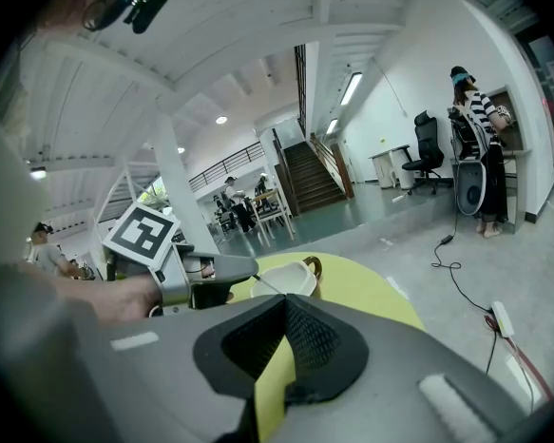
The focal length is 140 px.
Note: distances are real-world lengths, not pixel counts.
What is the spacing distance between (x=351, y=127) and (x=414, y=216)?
3.347 meters

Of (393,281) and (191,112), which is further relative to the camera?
(191,112)

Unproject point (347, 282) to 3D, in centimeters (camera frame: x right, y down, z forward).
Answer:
(11.8, 10.4, 21.4)

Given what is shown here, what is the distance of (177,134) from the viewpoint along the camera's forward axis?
18.173ft

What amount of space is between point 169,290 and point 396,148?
274.3 centimetres

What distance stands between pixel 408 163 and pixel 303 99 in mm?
3524

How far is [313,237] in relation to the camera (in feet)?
5.419

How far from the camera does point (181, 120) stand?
4.832 metres

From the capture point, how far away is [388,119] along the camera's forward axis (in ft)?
6.237

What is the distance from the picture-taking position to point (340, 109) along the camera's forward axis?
3.195 m

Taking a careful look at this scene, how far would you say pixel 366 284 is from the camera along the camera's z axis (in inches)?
7.45

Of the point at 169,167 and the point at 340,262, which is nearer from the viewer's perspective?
the point at 340,262

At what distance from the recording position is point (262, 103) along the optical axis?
5418 millimetres

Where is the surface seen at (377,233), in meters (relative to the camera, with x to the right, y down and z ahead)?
(1.116, 0.131, 1.378)

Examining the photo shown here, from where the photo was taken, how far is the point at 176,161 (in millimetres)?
1516

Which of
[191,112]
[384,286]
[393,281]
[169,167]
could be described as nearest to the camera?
[384,286]

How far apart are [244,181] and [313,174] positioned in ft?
11.063
